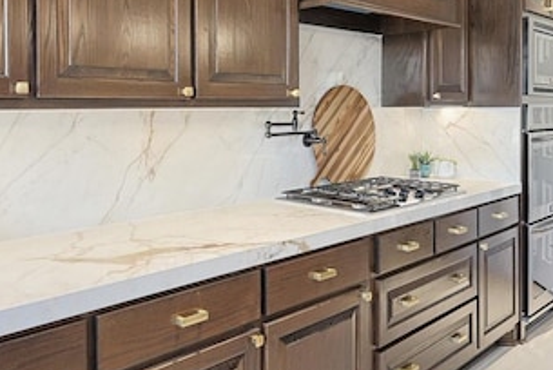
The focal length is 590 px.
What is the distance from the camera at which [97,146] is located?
2076mm

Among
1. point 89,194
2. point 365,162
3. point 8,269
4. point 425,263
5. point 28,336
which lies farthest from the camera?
point 365,162

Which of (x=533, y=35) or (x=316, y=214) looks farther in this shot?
(x=533, y=35)

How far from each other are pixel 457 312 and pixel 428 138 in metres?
1.26

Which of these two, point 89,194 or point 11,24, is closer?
point 11,24

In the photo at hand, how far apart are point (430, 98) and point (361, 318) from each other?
5.29 feet

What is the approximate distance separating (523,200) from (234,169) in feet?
6.08

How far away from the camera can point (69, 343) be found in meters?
1.40

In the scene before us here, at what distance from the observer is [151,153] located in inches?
88.4

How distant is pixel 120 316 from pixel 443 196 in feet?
5.87

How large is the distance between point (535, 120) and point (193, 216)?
7.42ft

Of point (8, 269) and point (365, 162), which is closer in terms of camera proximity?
point (8, 269)

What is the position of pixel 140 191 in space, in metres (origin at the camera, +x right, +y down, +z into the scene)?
(-0.51, 0.02, 2.22)

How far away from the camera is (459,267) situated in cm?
292

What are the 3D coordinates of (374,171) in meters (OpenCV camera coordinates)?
(0.56, -0.09, 3.43)

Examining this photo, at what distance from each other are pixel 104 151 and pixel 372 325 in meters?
1.21

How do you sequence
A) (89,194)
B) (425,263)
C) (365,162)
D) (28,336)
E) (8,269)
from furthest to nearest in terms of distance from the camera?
(365,162)
(425,263)
(89,194)
(8,269)
(28,336)

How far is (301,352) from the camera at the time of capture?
6.70 feet

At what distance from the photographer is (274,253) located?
1878 millimetres

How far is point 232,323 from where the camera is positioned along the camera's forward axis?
179cm

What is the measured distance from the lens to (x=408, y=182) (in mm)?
3156

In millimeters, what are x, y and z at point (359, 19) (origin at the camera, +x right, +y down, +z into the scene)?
(430, -858, 2995)

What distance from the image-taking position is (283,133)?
2780 mm
